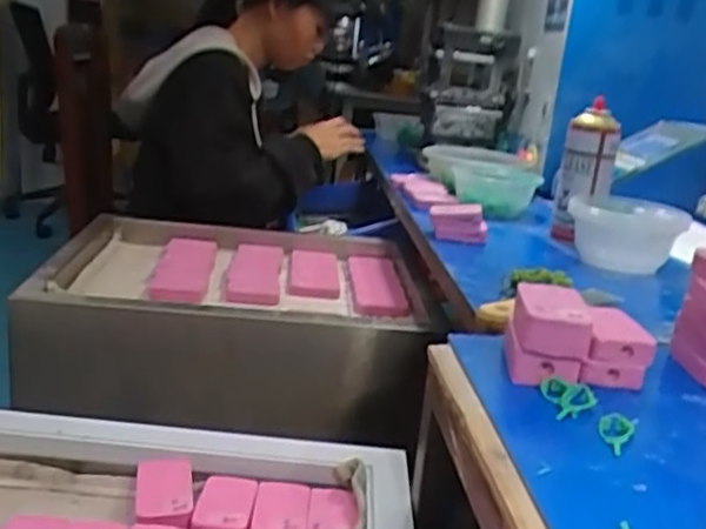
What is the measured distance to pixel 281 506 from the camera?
2.086 ft

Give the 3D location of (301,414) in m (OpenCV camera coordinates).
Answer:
(-0.064, 0.187, 0.936)

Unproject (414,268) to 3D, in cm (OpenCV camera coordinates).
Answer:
(9.9, 0.7, 119.7)

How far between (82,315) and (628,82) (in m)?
0.87

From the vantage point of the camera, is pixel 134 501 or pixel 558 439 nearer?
pixel 558 439

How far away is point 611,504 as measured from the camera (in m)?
0.38

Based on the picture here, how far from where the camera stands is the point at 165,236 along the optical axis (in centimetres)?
118.2

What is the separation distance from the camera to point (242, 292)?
0.98m

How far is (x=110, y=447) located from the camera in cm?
67.4

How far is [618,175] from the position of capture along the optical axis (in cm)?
107.7

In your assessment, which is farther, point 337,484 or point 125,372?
point 125,372

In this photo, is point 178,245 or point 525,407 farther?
point 178,245

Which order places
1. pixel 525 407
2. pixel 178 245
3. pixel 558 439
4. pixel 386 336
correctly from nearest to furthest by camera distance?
pixel 558 439
pixel 525 407
pixel 386 336
pixel 178 245

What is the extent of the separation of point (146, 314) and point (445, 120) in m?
0.71

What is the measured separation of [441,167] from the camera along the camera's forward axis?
46.97 inches

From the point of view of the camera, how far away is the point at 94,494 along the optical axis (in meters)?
0.66

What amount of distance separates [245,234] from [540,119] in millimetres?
544

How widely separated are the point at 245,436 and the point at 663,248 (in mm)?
505

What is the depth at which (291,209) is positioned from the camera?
1.34 m

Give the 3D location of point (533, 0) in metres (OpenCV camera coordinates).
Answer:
(0.311, -0.455, 1.292)

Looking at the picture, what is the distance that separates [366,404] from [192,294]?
259 mm

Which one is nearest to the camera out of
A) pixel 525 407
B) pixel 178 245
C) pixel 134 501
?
pixel 525 407

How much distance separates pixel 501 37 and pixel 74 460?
97.9 cm
